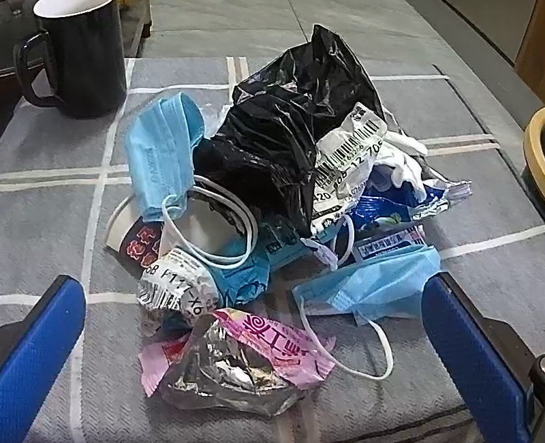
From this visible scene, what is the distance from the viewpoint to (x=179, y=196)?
0.239 m

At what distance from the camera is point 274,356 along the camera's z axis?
20.7cm

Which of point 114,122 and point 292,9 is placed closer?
point 114,122

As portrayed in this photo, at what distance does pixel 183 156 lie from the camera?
24.4cm

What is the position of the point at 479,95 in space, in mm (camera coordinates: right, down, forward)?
(512, -293, 900)

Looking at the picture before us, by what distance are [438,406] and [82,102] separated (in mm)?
383

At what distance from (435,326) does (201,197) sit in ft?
0.558

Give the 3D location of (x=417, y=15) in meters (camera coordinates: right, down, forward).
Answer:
(0.494, -0.667, 1.207)

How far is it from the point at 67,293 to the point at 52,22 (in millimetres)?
293

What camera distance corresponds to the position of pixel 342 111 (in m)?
0.233

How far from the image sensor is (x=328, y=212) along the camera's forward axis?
7.95 inches

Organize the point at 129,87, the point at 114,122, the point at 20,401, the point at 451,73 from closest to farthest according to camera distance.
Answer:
the point at 20,401, the point at 114,122, the point at 129,87, the point at 451,73

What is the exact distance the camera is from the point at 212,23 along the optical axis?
103.3cm

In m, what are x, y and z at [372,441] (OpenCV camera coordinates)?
(0.059, 0.130, 0.217)

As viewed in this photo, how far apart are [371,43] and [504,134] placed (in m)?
0.436

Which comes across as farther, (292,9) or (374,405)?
(292,9)

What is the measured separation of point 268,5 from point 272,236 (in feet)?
3.643

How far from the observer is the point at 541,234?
1.027 feet

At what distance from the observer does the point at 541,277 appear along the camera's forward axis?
28.5 centimetres

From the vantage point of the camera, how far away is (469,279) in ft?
0.931

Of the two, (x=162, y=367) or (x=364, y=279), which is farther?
(x=364, y=279)

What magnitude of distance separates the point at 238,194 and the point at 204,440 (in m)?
0.144

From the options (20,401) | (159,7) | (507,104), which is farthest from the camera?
(159,7)
